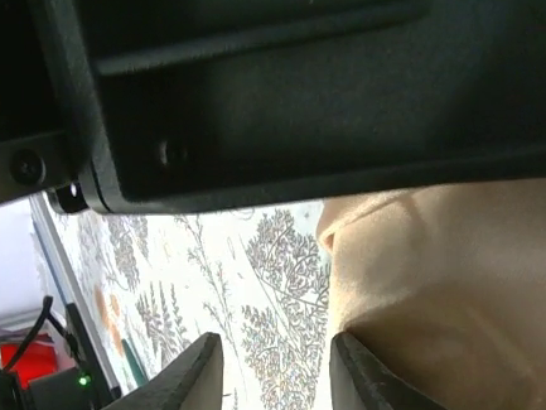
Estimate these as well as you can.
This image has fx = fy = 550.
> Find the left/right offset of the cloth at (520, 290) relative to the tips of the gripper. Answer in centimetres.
right by 4.5
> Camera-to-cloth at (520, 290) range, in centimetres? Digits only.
10.0
